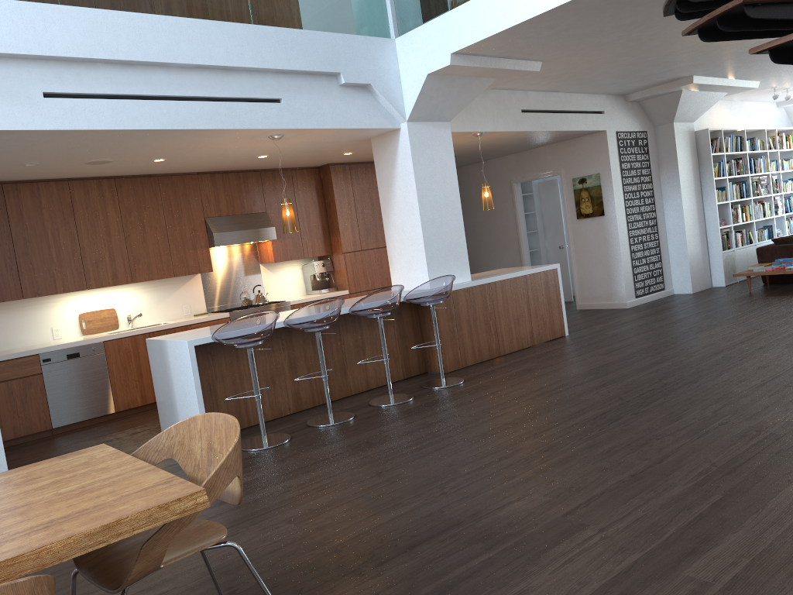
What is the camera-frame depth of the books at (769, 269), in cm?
951.0
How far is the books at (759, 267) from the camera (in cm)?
991.6
